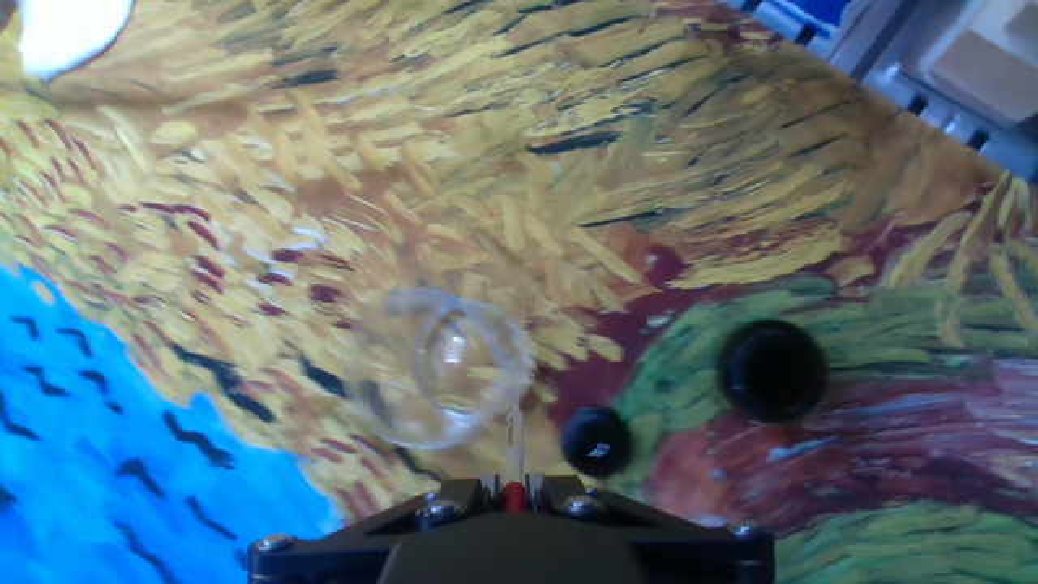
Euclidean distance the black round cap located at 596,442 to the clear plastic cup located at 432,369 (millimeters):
122
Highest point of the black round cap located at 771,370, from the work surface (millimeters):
99
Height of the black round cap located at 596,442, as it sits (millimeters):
20
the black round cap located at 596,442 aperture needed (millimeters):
43
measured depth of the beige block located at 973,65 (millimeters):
394
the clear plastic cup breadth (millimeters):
121
